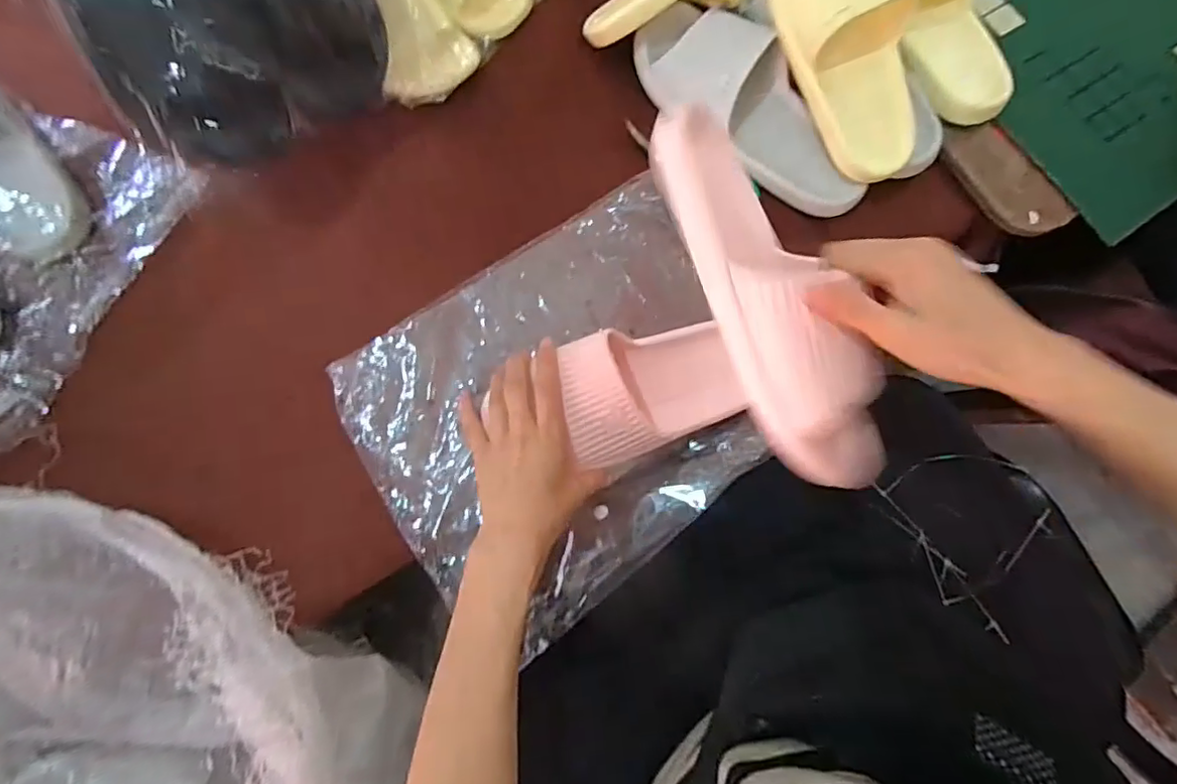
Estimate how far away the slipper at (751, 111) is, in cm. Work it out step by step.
Edges: (647, 24), (866, 193)
Actual span across the line of sight ≈ 27.1 cm
Span in pixels = √((866 - 647)² + (193 - 24)²) = 277 px
Focal length ≈ 580 px
Depth = focal length · actual span / span in pixels = 580 · 27.1 / 277 = 56.7 cm
